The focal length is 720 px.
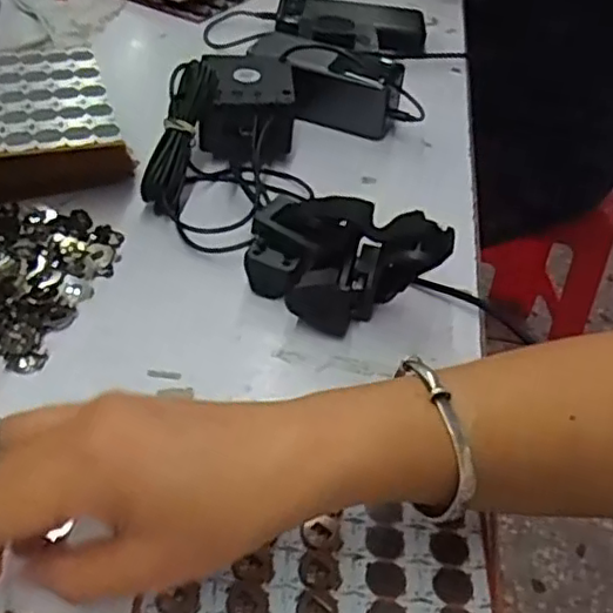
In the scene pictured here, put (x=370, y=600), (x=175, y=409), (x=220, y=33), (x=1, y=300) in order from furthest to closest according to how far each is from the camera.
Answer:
(x=220, y=33) > (x=1, y=300) > (x=370, y=600) > (x=175, y=409)

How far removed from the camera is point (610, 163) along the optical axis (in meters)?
1.067

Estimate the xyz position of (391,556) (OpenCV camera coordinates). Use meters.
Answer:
(0.039, 0.115, 0.335)

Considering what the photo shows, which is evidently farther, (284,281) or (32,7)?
(32,7)

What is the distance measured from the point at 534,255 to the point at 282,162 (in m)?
1.047

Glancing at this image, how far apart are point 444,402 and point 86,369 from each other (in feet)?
0.700

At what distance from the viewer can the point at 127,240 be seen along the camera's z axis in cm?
49.1

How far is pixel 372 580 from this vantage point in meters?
0.325

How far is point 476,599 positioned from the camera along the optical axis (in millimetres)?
323

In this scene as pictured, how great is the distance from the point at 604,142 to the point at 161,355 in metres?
0.853

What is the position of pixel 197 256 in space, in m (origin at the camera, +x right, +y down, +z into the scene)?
(-0.072, -0.033, 0.481)

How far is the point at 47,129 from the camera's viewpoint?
1.548ft

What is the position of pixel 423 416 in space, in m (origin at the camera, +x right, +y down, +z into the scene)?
(0.046, 0.043, 0.286)

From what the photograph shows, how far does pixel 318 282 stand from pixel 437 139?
0.258 meters

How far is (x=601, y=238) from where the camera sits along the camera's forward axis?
116.0 centimetres

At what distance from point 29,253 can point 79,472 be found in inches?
9.00

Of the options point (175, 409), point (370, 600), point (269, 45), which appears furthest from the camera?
point (269, 45)

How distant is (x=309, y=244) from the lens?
0.434m

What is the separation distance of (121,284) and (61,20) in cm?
41.5

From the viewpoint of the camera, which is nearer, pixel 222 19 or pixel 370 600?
pixel 370 600

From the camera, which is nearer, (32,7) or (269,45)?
(269,45)

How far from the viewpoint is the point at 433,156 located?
627mm

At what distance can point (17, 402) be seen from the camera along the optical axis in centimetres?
38.2
